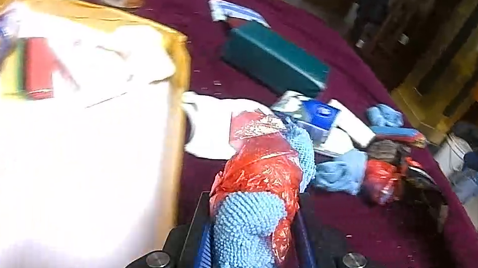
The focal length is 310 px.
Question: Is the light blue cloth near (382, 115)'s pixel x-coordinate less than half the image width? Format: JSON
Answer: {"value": "no"}

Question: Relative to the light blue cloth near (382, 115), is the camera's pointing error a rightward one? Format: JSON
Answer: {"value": "no"}

